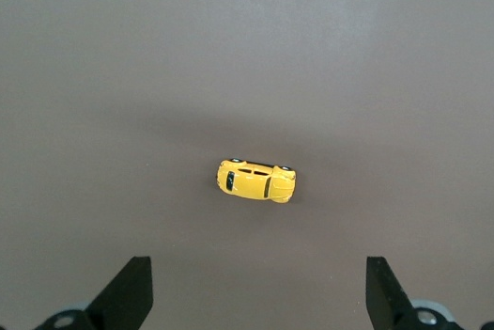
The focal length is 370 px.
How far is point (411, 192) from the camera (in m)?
0.517
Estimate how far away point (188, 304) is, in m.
0.545
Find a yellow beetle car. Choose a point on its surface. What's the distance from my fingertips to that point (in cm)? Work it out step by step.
Where the fingertips would meet: pixel (259, 264), depth ≈ 16.4 cm
Yellow beetle car: pixel (245, 179), depth ≈ 47.2 cm
Ahead = object depth - fingertip depth = 47.2 - 16.4 = 30.8 cm
Right of the fingertips ≈ -3.8 cm
Down from the fingertips ≈ 0.6 cm
Total distance = √(ahead² + right² + down²) = √(30.8² + (-3.8)² + 0.6²) = 31.0 cm
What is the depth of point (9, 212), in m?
0.514
